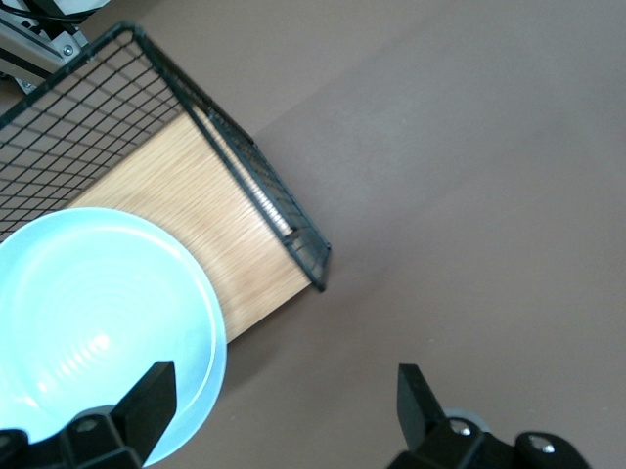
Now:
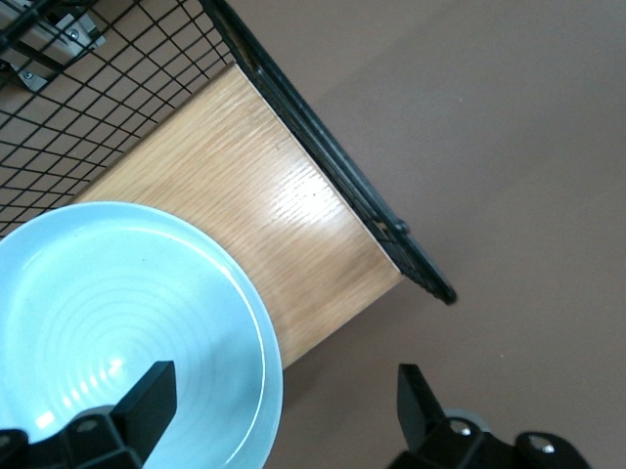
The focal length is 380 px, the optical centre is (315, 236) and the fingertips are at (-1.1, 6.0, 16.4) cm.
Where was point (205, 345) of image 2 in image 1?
[171, 320]
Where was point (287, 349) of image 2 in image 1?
[234, 325]
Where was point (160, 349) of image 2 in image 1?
[137, 323]
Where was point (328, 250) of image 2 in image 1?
[266, 250]
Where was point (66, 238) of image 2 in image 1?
[61, 235]
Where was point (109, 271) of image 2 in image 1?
[96, 261]
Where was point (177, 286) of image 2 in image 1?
[150, 274]
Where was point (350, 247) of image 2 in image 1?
[283, 249]
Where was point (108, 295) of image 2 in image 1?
[95, 280]
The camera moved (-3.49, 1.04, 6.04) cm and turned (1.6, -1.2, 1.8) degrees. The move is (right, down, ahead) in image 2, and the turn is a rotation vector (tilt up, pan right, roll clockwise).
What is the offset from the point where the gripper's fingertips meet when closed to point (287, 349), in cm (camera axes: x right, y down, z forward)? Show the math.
Match in image 1: (234, 325)
Lens distortion: small
Without the rotation = (234, 325) rotated by (-1.6, 1.2, -1.8) degrees = (245, 338)
Shift in x = 245 - 287 = -42 px
Pixels from centre = 245 - 315 = -70 px
Depth = (focal length × move right - pixels from centre × move ahead) / shift = (380 × (-3.49) - (-70) × 6.04) / (-42) = (-1326.2 - (-422.8)) / (-42) = -903.4 / (-42) = 21.5 cm
Right of the camera = (x - centre x) × depth / focal length = (287 - 315) × 21.5 / 380 = -1.6 cm
Down from the camera = (y - centre y) × depth / focal length = (349 - 236) × 21.5 / 380 = 6.4 cm
From the fingertips = (right, down, depth) - fingertips = (-1.6, 6.4, 21.5) - (-1.1, 6.0, 16.4) = (-0.5, 0.4, 5.1) cm
Between the fingers? no
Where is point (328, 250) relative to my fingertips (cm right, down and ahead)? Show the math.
Match in image 1: (266, 250)
Lens distortion: small
Without the rotation = (266, 250) rotated by (-1.6, 1.2, -1.8) degrees = (275, 262)
Shift in x = 275 - 328 = -53 px
Pixels from centre = 275 - 315 = -40 px
Depth = (focal length × move right - pixels from centre × move ahead) / shift = (380 × (-3.49) - (-40) × 6.04) / (-53) = (-1326.2 - (-241.6)) / (-53) = -1084.6 / (-53) = 20.5 cm
Right of the camera = (x - centre x) × depth / focal length = (328 - 315) × 20.5 / 380 = 0.7 cm
Down from the camera = (y - centre y) × depth / focal length = (250 - 236) × 20.5 / 380 = 0.8 cm
From the fingertips = (right, down, depth) - fingertips = (0.7, 0.8, 20.5) - (-1.1, 6.0, 16.4) = (1.8, -5.2, 4.1) cm
Between the fingers? no
